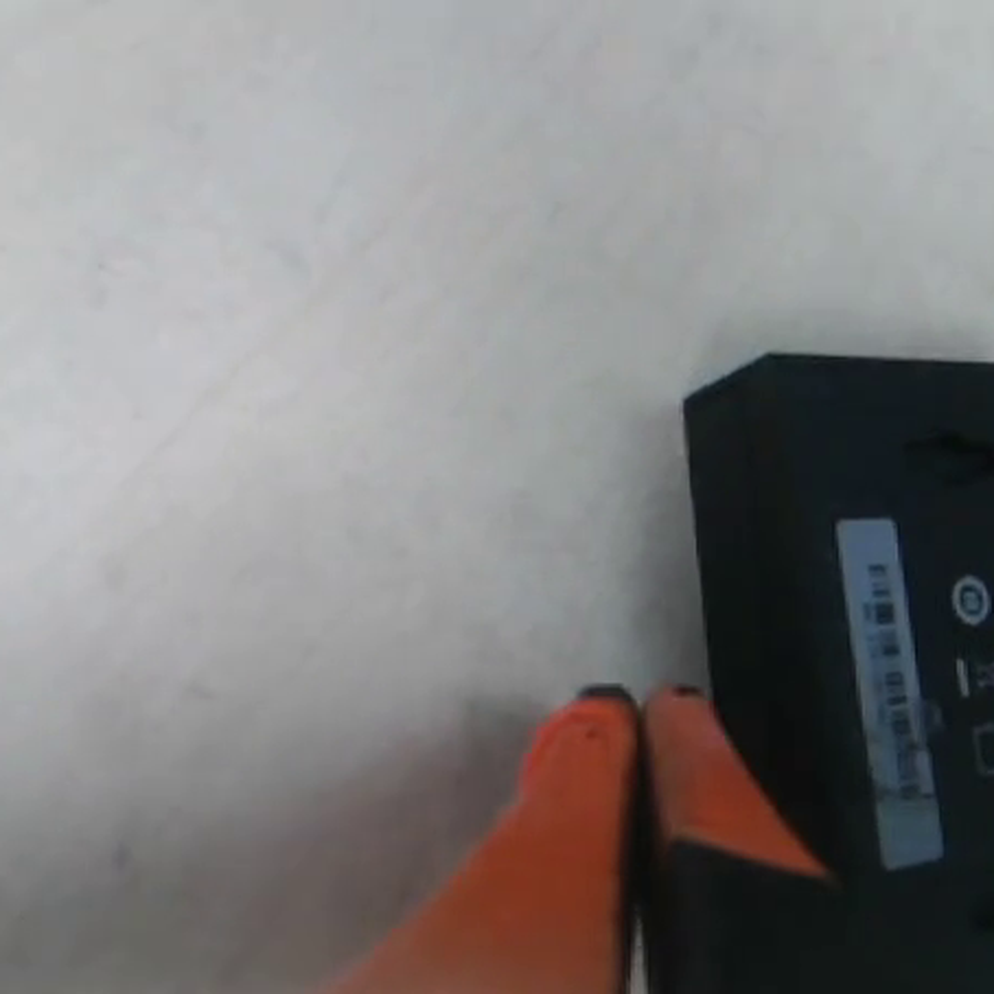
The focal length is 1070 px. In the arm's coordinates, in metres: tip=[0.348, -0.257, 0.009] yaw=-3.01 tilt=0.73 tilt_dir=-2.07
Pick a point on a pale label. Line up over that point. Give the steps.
Pale label: at (892, 690)
Spot straight below the gripper: (604, 759)
Error right in the picture ≈ 0.022 m
Error up in the picture ≈ 0.008 m
Picture right, in the arm's axes = (cos(yaw), sin(yaw)) = (cos(-3.01), sin(-3.01)) = (-0.991, -0.131)
Picture up, in the arm's axes = (-sin(yaw), cos(yaw)) = (0.131, -0.991)
Move = error right * picture right + error up * picture up = 0.022 * (-0.991, -0.131) + 0.008 * (0.131, -0.991) = (-0.021, -0.011) m
New position = tip + move = (0.348, -0.257) + (-0.021, -0.011) = (0.327, -0.268) m
Distance to move = sqrt((-0.021)^2 + (-0.011)^2) = 0.024 m
Lined up before moving (within 0.02 m)? 0.024 >= 0.02, so no
